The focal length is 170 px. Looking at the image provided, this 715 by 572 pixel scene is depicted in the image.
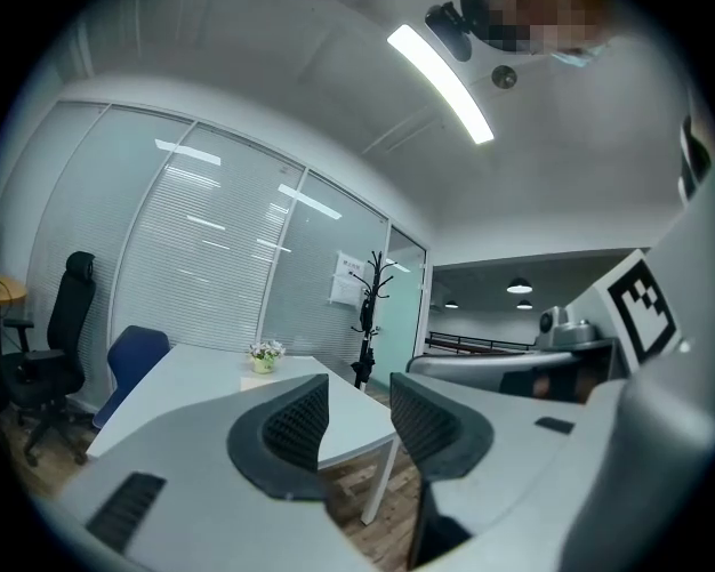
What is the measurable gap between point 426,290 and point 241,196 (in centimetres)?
238.8

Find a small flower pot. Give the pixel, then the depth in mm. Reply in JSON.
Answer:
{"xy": [262, 356], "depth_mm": 807}

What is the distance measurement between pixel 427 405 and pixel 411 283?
228.2cm

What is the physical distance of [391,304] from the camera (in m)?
1.99

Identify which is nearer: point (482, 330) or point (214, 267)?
point (214, 267)

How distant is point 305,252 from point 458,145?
2.63 meters

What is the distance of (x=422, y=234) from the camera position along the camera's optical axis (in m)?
2.36

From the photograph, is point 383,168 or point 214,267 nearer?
point 214,267

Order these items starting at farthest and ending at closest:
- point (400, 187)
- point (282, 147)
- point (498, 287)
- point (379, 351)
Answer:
point (498, 287) > point (400, 187) > point (379, 351) > point (282, 147)

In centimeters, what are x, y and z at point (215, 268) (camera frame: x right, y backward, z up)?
(-93.7, -94.6, 11.4)

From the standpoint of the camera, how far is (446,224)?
2.51m

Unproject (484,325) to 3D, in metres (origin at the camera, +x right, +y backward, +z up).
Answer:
(4.576, -5.264, -1.441)

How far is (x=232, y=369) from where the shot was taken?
0.73 metres

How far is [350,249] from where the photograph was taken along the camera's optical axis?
1.61 meters

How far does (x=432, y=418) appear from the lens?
0.232ft

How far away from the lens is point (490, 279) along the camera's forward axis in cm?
482.1

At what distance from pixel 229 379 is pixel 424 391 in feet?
2.94

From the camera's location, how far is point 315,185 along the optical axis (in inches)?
55.56
